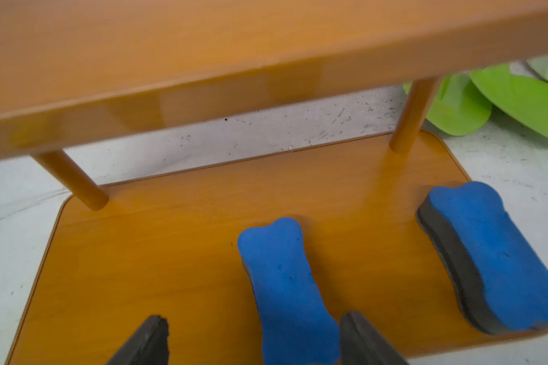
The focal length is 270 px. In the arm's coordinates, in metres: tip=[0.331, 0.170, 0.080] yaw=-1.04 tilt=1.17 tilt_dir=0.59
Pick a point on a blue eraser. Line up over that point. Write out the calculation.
Blue eraser: pixel (301, 331)
Where the gripper would land: (262, 347)
Offset right in the picture ≈ 0.018 m
Offset up in the picture ≈ 0.005 m
Picture right, in the arm's axes = (cos(yaw), sin(yaw)) = (cos(-1.04), sin(-1.04)) = (0.506, -0.862)
Picture up, in the arm's axes = (-sin(yaw), cos(yaw)) = (0.862, 0.506)
Move = offset right × picture right + offset up × picture up = 0.018 × (0.506, -0.862) + 0.005 × (0.862, 0.506) = (0.013, -0.013) m
New position = tip + move = (0.331, 0.170) + (0.013, -0.013) = (0.344, 0.157) m
Distance to move = √(0.013² + (-0.013)²) = 0.018 m
Already lined up (within 0.02 m)? 0.018 < 0.02, so yes
